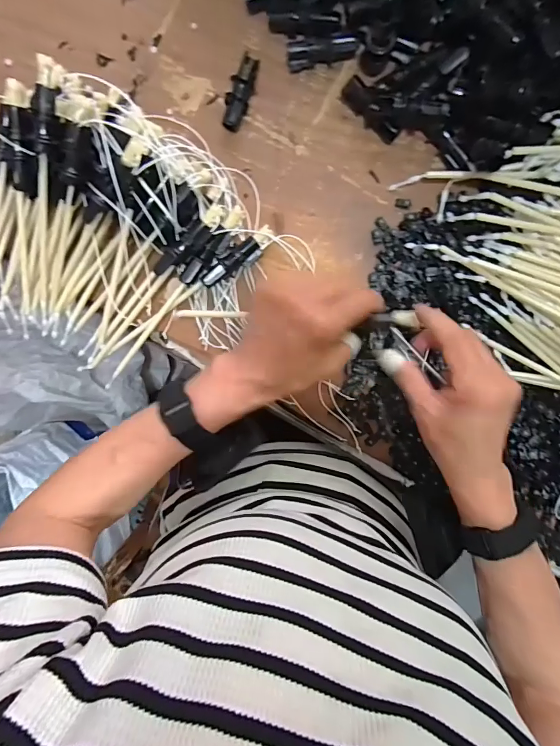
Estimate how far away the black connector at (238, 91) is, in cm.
39.7
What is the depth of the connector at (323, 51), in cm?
38.5
